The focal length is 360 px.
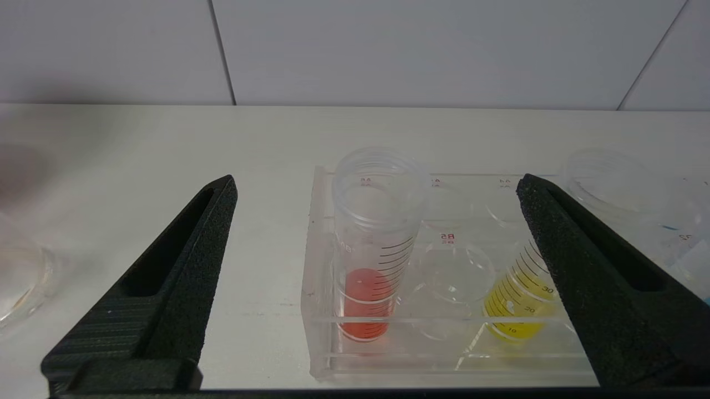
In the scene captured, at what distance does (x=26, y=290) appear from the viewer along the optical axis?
0.217 metres

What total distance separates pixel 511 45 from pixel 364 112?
148 mm

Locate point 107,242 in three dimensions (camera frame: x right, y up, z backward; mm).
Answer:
(-169, -32, -246)

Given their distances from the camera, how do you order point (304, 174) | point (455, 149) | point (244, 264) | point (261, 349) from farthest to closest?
point (455, 149)
point (304, 174)
point (244, 264)
point (261, 349)

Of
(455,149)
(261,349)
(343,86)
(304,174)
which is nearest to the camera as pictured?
(261,349)

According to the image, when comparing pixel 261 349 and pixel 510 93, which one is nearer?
pixel 261 349

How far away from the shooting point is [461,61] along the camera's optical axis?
335 mm

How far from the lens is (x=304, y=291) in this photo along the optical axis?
220mm

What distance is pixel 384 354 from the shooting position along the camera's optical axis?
0.636ft

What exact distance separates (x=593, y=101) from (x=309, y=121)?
0.958 feet

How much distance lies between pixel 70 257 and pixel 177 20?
209 mm

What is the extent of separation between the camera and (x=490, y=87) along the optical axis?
13.96 inches

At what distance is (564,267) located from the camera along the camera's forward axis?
9.1 centimetres

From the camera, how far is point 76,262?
0.235 metres

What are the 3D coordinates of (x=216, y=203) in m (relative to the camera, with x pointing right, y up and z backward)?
(-0.038, -0.002, -0.099)

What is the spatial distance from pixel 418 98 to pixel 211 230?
0.309 meters

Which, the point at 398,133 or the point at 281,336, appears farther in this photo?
the point at 398,133

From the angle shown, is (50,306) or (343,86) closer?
(50,306)

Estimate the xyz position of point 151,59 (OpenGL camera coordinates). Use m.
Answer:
(-0.187, 0.129, -0.332)

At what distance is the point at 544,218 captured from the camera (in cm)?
10.2

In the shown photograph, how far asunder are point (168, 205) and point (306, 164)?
0.368 feet

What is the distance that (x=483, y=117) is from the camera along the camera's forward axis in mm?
358

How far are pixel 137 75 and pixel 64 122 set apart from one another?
0.278ft
